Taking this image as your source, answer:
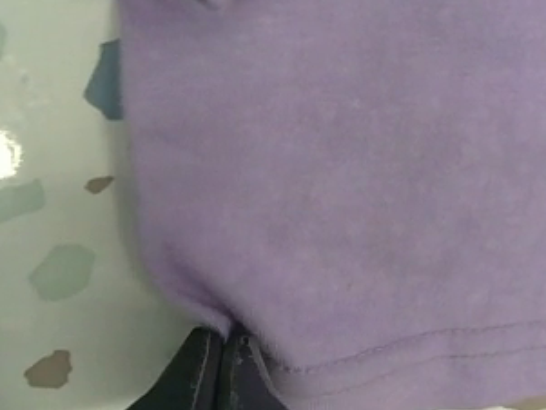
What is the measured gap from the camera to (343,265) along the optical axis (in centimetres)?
14.7

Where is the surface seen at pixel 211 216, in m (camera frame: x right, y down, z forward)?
(-0.012, 0.002, 0.136)

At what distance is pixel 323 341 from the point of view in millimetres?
152

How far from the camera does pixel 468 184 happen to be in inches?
5.66

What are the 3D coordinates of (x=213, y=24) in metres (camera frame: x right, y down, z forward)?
(-0.010, -0.031, 0.122)

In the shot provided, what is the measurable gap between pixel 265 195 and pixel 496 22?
53 mm

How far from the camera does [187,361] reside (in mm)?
120

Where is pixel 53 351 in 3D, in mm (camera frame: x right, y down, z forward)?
(-45, 30, 144)

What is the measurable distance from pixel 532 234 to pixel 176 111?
8.0 cm

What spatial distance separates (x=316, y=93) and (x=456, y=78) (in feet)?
0.088

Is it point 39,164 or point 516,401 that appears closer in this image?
point 39,164

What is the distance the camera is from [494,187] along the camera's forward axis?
14.5 cm

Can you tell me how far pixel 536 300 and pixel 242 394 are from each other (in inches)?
3.39

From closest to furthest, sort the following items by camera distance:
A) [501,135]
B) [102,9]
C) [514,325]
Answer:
[102,9] → [501,135] → [514,325]

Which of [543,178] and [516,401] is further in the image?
[516,401]

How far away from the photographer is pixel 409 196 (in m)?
0.143

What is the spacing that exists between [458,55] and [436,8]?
1.0cm

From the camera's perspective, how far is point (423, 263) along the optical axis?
15.0 centimetres

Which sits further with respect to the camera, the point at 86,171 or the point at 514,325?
the point at 514,325

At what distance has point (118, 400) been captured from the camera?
0.152m

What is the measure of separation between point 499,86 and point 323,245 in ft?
0.151

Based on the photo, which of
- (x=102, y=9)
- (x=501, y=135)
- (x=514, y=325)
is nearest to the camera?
(x=102, y=9)

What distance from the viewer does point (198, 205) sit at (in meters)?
0.134
